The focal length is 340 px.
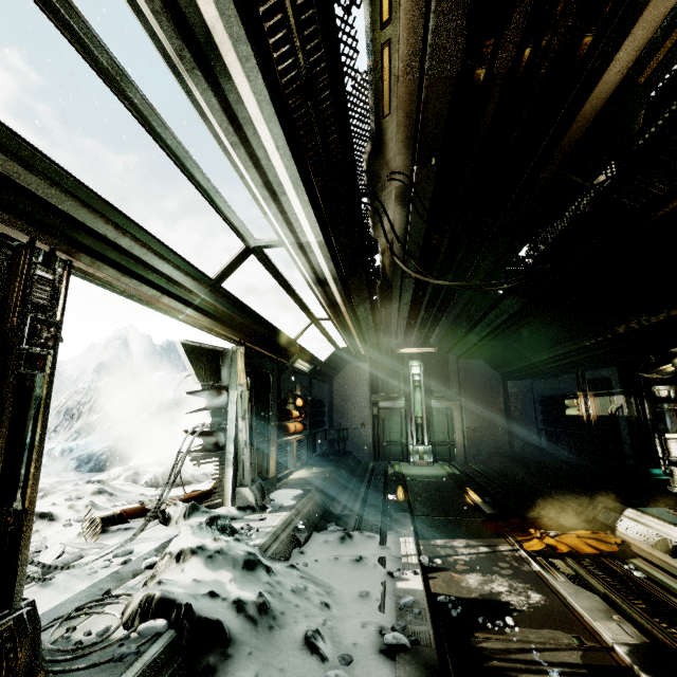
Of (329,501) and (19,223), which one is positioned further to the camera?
(329,501)

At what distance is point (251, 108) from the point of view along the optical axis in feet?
7.64

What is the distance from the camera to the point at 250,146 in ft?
8.74

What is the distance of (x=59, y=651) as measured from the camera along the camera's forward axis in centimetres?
223

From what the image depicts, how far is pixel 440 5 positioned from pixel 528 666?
516cm

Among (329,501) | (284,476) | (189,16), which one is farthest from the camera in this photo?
(284,476)

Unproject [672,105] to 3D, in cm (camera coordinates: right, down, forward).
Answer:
(279, -195, 283)

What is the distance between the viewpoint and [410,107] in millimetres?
3072

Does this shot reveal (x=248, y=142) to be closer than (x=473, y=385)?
Yes

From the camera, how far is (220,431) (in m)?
5.98

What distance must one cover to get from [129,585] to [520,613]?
3.83 m

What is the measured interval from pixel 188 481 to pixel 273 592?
750cm

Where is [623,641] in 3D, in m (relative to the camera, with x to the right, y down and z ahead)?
(2.47, 2.63, 2.93)

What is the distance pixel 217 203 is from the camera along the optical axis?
133 inches

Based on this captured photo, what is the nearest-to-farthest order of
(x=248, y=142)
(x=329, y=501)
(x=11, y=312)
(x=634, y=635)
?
(x=11, y=312) < (x=248, y=142) < (x=634, y=635) < (x=329, y=501)

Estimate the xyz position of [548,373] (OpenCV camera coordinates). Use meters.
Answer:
(6.86, 1.16, 11.05)

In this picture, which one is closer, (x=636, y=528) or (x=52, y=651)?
(x=52, y=651)

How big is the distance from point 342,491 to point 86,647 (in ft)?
21.7

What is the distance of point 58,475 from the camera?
14141mm

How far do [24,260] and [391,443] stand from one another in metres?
13.1

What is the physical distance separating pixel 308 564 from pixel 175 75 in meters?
5.04

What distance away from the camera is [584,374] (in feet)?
32.2

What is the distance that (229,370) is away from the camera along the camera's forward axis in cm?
614
